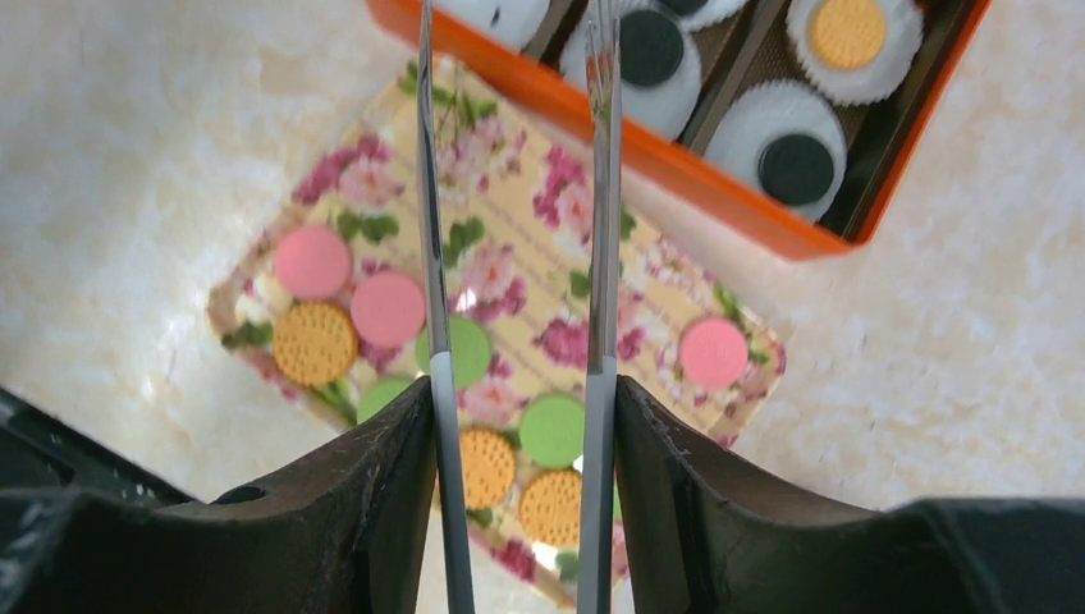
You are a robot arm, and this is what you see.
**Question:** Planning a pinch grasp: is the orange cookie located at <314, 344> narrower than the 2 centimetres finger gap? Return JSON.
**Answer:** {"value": false}

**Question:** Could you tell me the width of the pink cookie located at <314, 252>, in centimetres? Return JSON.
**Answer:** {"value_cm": 4.4}

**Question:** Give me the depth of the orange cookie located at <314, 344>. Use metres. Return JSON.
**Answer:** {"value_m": 0.320}

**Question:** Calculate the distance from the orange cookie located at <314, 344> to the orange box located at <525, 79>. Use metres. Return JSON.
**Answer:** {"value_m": 0.191}

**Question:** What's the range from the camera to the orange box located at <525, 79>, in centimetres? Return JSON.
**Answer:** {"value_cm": 29.8}

